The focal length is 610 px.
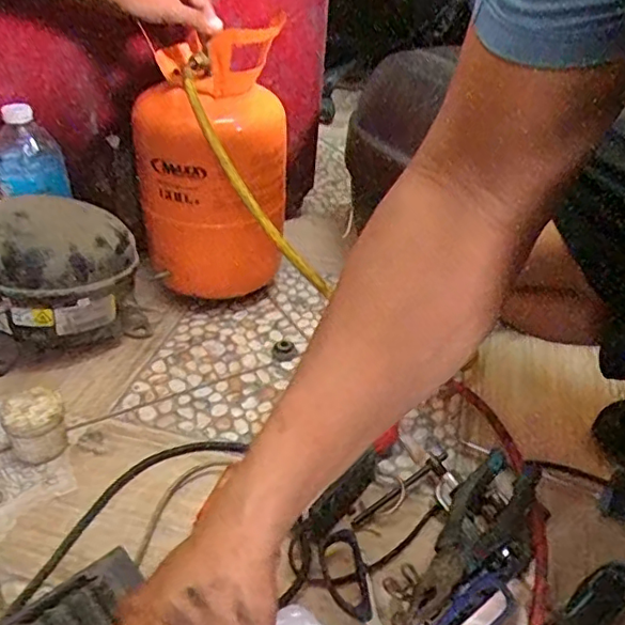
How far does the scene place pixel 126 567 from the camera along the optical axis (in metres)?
0.491

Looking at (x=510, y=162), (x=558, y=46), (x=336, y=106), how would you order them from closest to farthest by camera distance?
(x=558, y=46), (x=510, y=162), (x=336, y=106)

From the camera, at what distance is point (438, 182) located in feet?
1.193

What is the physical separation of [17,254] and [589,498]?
2.080 feet

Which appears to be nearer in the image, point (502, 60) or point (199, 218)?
point (502, 60)

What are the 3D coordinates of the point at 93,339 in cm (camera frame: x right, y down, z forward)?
(-25.8, 3.2, 72.6)

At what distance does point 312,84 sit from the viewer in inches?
37.75

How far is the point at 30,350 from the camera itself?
711mm

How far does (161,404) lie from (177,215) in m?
0.219

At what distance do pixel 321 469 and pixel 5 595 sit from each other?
1.098ft

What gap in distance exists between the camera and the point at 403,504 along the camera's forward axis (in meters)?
0.594

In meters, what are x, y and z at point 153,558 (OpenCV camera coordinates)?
(-0.139, 0.214, 0.534)

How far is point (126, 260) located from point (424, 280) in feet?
1.469

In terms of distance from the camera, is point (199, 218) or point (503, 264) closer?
point (503, 264)

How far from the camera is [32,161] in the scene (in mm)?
732

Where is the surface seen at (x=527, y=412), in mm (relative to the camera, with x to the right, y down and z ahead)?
(253, 119, 723)

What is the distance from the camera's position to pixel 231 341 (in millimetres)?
786

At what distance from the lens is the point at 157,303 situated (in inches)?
30.42

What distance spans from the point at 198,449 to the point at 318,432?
1.083 ft

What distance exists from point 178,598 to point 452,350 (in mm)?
200

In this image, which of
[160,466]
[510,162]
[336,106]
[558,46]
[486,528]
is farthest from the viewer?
[336,106]

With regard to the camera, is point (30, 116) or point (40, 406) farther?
point (30, 116)

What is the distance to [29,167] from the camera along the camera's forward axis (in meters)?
0.732
